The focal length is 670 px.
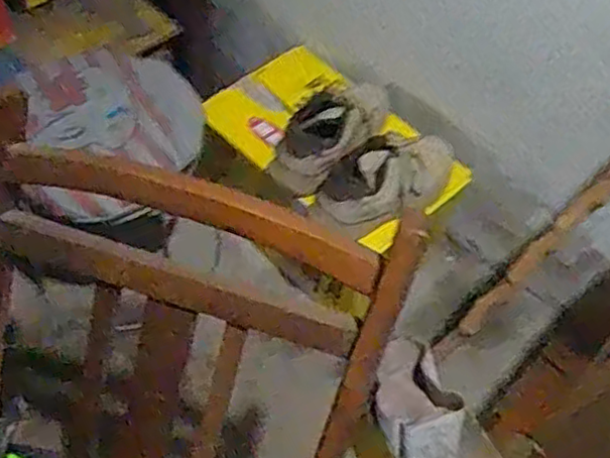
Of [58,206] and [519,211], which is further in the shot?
[519,211]

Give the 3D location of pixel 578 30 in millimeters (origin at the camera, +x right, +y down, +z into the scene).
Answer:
(428, -311, 1079)

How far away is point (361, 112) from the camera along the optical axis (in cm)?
106.9

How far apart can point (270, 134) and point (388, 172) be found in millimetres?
243

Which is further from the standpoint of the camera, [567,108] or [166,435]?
[567,108]

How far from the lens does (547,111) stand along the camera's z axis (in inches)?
44.92

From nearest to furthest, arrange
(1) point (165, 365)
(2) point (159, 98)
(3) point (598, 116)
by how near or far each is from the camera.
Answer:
(1) point (165, 365), (2) point (159, 98), (3) point (598, 116)

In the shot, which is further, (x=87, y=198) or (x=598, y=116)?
(x=598, y=116)

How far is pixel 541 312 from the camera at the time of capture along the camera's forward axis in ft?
3.721

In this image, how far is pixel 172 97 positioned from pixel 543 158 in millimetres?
630

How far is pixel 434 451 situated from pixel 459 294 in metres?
0.414

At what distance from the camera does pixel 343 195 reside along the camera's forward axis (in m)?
0.985

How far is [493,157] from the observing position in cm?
119.7

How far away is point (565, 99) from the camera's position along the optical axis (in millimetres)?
1128

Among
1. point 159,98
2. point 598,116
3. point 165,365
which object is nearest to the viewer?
point 165,365

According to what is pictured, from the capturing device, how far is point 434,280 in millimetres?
1272

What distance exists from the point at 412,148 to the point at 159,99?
39.8cm

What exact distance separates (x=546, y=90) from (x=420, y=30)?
0.257 meters

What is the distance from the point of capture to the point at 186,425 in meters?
0.559

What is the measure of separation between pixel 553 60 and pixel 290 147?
1.471ft

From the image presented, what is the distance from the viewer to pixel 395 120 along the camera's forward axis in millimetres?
1096

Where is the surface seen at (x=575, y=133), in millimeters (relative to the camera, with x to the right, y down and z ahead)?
(450, -159, 1148)

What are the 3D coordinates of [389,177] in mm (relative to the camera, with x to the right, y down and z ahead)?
(122, -75, 977)
